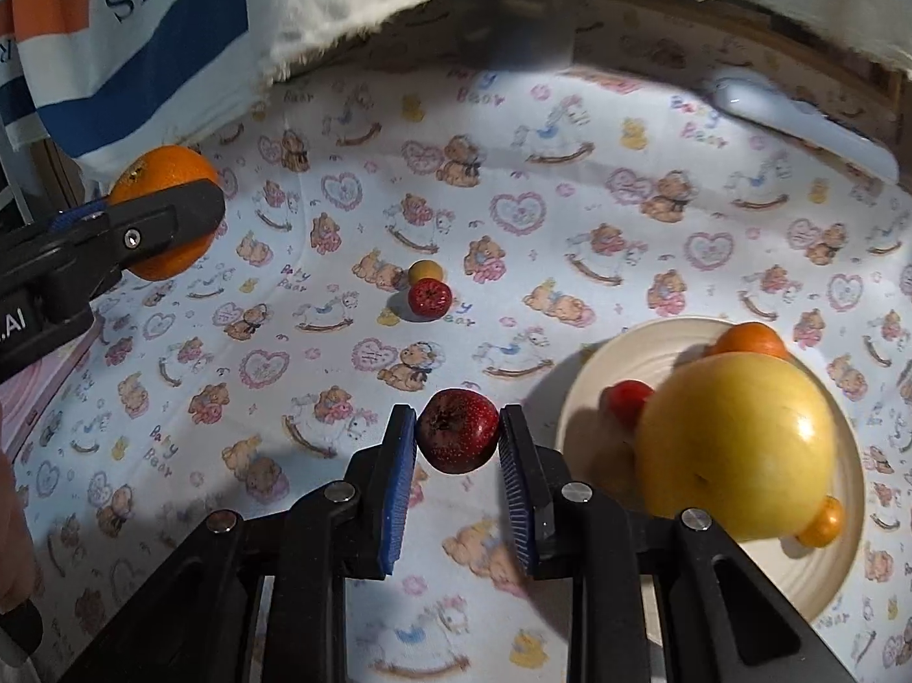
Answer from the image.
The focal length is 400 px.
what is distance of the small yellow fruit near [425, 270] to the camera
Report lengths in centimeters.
26.7
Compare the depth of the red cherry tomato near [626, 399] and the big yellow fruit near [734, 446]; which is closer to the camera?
big yellow fruit
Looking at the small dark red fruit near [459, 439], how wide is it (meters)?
0.023
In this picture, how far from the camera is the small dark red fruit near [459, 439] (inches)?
4.2
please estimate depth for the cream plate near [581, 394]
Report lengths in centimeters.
18.5
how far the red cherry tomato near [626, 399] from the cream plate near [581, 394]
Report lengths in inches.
1.0
